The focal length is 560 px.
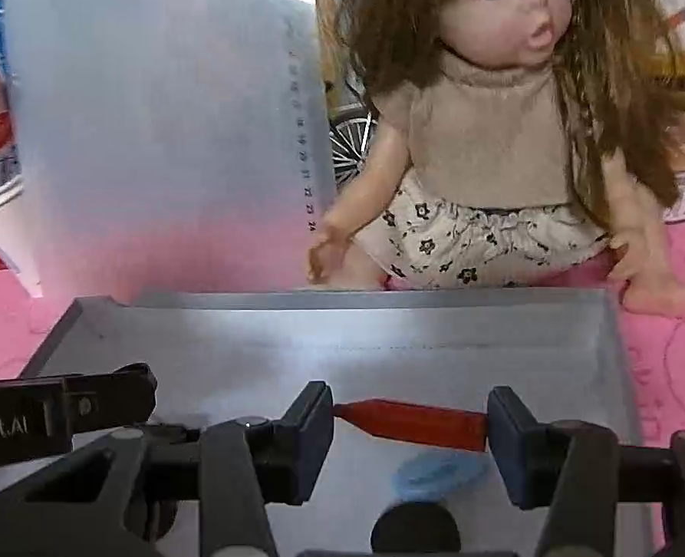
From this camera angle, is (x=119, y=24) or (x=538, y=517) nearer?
(x=538, y=517)

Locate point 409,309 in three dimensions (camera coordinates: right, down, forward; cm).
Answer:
(3.1, 1.5, 26.7)

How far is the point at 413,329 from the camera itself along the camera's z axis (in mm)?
271

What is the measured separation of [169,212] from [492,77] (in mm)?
217

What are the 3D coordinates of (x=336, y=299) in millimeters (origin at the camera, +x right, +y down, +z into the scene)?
(-3, 10, 279)

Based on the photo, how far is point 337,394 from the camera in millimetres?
264

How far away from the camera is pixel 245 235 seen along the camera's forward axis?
349 mm

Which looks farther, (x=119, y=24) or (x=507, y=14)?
(x=119, y=24)

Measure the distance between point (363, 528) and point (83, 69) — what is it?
1.067ft

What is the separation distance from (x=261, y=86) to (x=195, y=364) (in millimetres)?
164

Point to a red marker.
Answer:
(415, 423)

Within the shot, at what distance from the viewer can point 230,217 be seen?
0.35 meters

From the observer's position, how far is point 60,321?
0.31 meters

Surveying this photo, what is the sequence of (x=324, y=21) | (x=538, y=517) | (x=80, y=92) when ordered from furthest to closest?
(x=80, y=92) → (x=324, y=21) → (x=538, y=517)

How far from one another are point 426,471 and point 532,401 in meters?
0.06

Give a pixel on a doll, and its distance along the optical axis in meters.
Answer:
(492, 116), 0.270 meters

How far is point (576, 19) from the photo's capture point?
0.777 feet

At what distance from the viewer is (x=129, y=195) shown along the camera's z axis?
359 millimetres

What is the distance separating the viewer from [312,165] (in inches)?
12.95
